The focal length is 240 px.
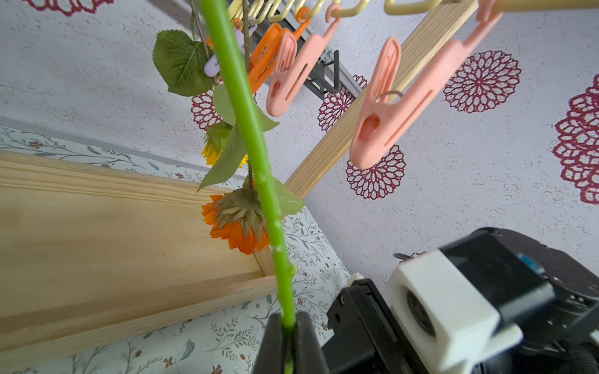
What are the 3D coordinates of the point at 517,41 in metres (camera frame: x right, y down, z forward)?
(0.577, -0.359, 0.642)

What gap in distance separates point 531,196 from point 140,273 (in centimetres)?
84.1

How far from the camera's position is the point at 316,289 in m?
0.604

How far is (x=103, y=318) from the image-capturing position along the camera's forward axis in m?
0.238

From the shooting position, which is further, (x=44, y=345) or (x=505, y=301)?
(x=44, y=345)

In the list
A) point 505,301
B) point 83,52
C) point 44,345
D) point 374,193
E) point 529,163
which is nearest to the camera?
point 505,301

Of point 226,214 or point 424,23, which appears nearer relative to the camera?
point 226,214

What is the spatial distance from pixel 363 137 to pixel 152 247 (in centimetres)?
40.0

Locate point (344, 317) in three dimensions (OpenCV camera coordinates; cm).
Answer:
(3.3, 9.1, 17.4)

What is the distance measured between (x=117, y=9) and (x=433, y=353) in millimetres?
556

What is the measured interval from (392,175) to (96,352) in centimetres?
79.1

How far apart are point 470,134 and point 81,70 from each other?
0.904 m

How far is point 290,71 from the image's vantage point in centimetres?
16.4

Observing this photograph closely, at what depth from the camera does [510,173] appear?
0.613 metres

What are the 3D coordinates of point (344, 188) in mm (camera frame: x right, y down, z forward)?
(168, 7, 898)

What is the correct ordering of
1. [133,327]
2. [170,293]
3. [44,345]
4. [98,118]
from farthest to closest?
[98,118] > [170,293] > [133,327] > [44,345]

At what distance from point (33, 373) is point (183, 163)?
1.460 ft

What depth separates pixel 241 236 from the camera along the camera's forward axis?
0.777ft

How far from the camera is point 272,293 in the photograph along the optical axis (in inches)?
19.35

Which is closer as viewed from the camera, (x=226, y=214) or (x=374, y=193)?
(x=226, y=214)

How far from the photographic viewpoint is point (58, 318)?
0.814ft

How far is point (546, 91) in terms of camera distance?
23.48 inches

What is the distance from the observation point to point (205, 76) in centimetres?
28.0
